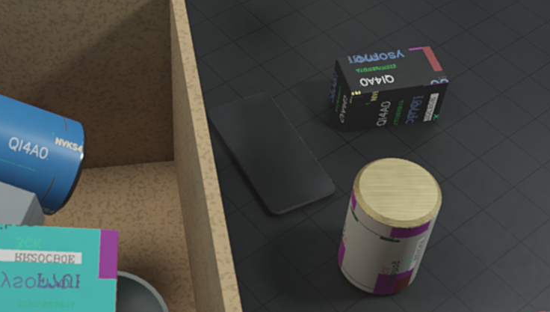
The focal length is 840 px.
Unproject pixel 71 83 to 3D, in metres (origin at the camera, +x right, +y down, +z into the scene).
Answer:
(-0.178, -0.064, 0.742)

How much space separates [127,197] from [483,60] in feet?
1.471

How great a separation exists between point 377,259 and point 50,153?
28.8 cm

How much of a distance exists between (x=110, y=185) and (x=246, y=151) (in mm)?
138

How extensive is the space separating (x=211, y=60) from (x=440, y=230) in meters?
0.322

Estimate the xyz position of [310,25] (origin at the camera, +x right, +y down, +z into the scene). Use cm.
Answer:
(4.2, -15.5, 100.3)

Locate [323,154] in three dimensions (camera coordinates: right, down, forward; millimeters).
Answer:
(50, -2, 869)

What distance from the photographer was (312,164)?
0.848 metres

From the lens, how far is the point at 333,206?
0.826 metres

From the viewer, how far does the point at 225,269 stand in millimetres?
507

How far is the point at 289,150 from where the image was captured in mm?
859

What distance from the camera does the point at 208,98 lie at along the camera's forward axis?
0.910 metres

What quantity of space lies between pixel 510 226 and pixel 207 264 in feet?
1.216

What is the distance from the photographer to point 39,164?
1.959ft

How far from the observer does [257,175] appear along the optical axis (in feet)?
2.734

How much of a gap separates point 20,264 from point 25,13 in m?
0.287

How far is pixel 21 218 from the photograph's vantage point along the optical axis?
561 mm

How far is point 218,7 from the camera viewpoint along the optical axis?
101.1 centimetres
